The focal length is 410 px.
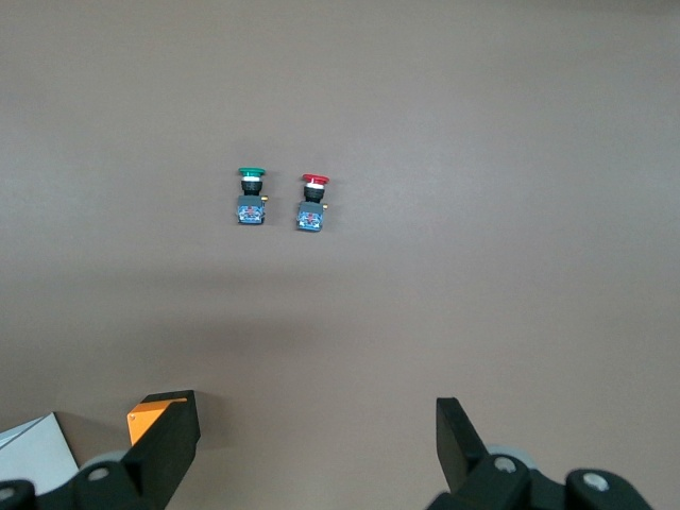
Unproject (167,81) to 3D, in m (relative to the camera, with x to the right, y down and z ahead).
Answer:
(-0.250, -0.250, 0.582)

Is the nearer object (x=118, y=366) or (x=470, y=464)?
(x=470, y=464)

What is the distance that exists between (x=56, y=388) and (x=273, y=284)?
14.29 inches

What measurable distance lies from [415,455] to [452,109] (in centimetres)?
53.1

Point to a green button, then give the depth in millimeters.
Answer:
[252,196], 578 millimeters

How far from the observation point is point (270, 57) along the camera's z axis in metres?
0.583

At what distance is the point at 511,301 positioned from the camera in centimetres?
62.8

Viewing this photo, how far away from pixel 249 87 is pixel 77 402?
21.06 inches

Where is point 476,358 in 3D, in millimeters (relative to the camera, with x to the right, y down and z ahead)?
(207, 158, 634)

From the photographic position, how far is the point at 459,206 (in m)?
0.613

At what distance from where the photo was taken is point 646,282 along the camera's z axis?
24.89 inches

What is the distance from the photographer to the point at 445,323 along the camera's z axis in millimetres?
627

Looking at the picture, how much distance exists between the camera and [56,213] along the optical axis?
592mm

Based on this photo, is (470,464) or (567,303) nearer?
(470,464)

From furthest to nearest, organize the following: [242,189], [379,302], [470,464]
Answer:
[379,302]
[242,189]
[470,464]

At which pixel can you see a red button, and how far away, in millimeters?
(310, 203), 577 millimeters

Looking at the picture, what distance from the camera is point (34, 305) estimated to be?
0.601 meters

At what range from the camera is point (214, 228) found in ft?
1.977

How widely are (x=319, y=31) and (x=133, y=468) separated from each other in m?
0.605
